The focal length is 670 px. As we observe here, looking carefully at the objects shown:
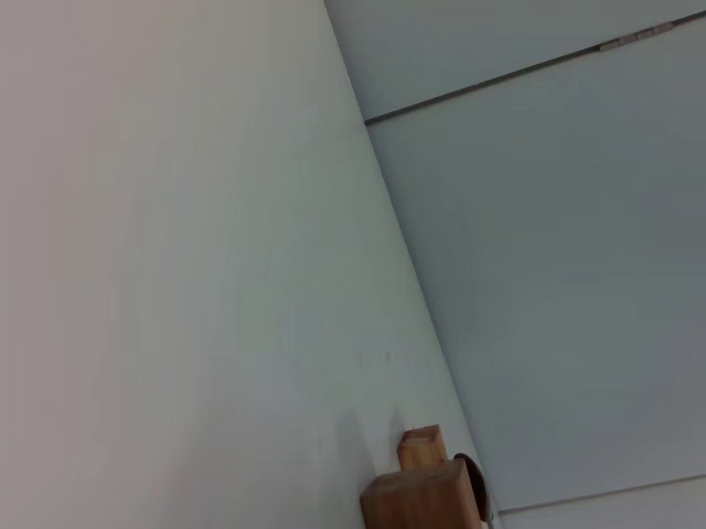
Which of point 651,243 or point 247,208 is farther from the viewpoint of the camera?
point 651,243

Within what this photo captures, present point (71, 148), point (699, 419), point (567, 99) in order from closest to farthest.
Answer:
point (71, 148) < point (567, 99) < point (699, 419)

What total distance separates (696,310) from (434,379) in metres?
0.215

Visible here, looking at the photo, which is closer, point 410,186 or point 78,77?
point 78,77

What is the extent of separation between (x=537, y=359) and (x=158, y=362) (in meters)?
0.471

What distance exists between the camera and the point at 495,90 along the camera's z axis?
44.1 centimetres

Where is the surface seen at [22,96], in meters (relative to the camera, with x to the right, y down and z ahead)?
(-0.044, -0.024, 0.094)

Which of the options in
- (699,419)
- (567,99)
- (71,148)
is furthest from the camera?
(699,419)

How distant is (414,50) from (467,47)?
33 mm

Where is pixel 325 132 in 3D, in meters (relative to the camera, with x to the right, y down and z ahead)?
(-0.009, -0.062, 0.308)

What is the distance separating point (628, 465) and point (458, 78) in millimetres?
371

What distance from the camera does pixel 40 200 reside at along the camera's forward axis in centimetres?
9.1

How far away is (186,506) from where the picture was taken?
10.5 centimetres

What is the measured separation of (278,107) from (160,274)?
12.9 cm

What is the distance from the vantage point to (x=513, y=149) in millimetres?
458

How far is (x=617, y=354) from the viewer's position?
1.738 feet

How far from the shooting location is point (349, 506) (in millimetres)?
185

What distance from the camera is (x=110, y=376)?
0.312 feet

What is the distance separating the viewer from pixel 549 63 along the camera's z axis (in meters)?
0.431

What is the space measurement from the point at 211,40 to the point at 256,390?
9.6 centimetres

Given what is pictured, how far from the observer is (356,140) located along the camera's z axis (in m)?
0.401

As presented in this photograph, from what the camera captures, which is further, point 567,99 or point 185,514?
point 567,99

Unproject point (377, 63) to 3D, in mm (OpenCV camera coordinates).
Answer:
(21, -133, 437)
